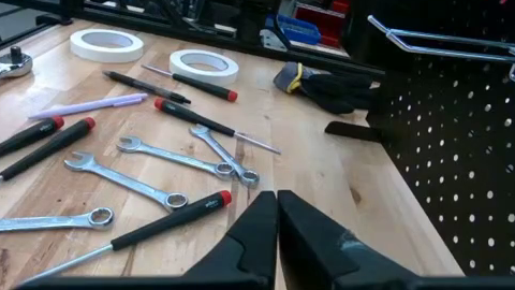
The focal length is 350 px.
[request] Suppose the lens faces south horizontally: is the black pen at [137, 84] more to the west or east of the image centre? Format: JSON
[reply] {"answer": "east"}
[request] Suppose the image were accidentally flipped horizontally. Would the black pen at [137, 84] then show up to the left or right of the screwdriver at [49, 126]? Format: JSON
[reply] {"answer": "left"}
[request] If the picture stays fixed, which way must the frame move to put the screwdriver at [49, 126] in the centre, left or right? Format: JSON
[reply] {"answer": "left"}
